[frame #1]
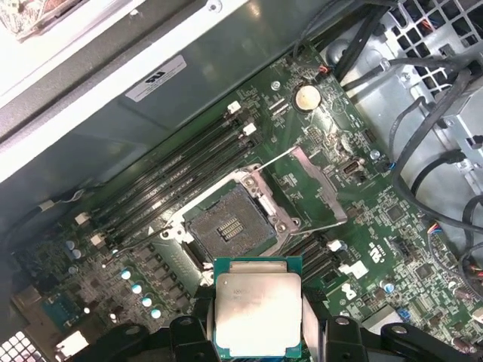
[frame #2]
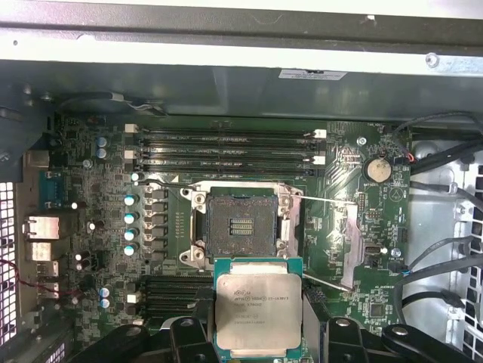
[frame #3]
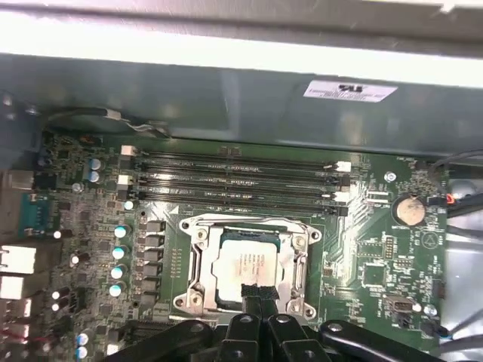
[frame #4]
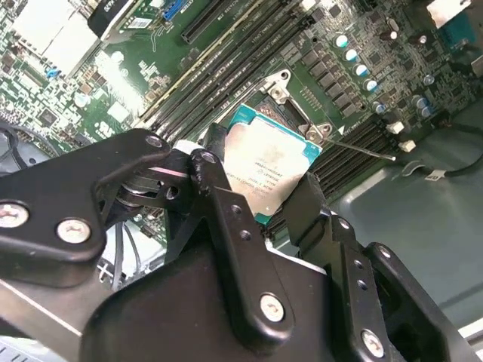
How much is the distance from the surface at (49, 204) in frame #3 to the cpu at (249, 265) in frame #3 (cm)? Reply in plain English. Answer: The straight-line distance between the surface at (49, 204) in frame #3 and the cpu at (249, 265) in frame #3 is 15.6 cm.
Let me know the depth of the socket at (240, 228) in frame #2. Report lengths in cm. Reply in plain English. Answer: The range from the camera to the socket at (240, 228) in frame #2 is 25.2 cm.
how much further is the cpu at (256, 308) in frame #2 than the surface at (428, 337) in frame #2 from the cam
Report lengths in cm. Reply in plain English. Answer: Relative to the surface at (428, 337) in frame #2, the cpu at (256, 308) in frame #2 is further back by 4.7 cm.
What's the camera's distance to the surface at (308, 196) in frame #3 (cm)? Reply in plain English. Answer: Along the camera's viewing axis, the surface at (308, 196) in frame #3 is 21.8 cm out.
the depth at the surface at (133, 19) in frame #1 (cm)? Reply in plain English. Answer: The distance between the lens and the surface at (133, 19) in frame #1 is 9.5 cm.
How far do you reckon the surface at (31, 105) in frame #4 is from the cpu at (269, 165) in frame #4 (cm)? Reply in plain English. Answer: The straight-line distance between the surface at (31, 105) in frame #4 and the cpu at (269, 165) in frame #4 is 20.9 cm.
